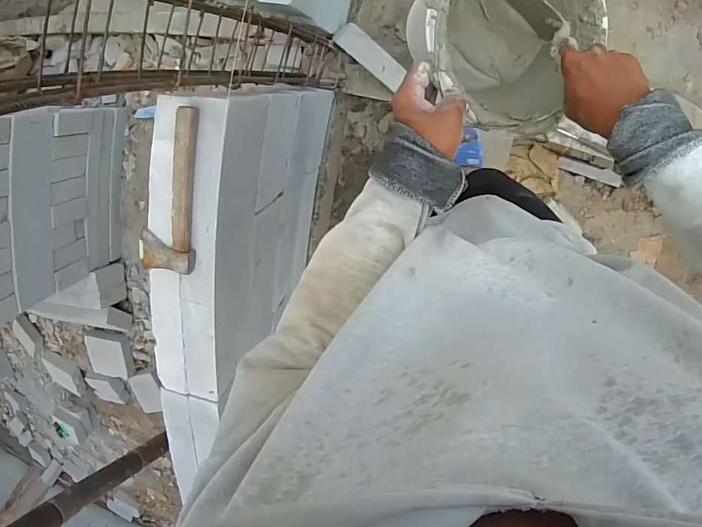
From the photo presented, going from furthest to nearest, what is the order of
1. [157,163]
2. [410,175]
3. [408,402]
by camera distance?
[157,163] > [410,175] > [408,402]

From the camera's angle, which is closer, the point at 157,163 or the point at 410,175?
the point at 410,175

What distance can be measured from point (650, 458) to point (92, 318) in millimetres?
2064

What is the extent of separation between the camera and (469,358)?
27.6cm

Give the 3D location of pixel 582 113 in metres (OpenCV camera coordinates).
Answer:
(0.210, -0.143, 0.379)

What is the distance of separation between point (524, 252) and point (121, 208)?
1823mm

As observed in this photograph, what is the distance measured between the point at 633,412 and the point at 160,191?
0.797 meters

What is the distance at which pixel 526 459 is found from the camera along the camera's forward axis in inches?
7.51

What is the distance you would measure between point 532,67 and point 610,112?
240 mm

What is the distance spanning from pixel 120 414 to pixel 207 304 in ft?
6.753

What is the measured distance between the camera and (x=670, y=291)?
11.83 inches

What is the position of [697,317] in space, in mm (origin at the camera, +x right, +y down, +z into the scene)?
(233, 38, 251)

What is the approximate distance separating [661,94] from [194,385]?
0.952 metres

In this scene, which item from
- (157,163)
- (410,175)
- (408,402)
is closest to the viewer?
(408,402)

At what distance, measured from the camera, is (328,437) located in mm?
264

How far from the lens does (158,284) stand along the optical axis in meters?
0.861

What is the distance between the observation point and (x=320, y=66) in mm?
1424

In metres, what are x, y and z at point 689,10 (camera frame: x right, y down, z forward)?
(1.291, -1.054, 1.292)

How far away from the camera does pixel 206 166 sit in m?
0.761

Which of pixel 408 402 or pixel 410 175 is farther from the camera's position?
pixel 410 175

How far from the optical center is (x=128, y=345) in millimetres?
1994

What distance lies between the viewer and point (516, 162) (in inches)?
64.34
